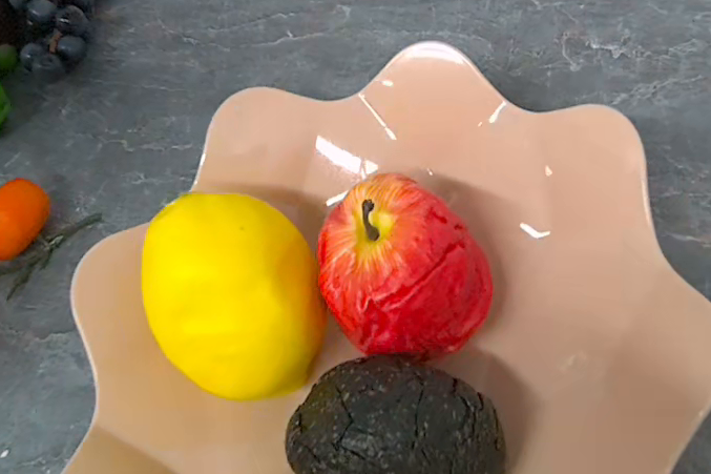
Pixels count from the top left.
Would the smooth yellow lemon be on the right or left hand side of a person facing the camera head-on?
right
When adding a border on one side to centre the smooth yellow lemon, which side is left without a border, left or right?
right
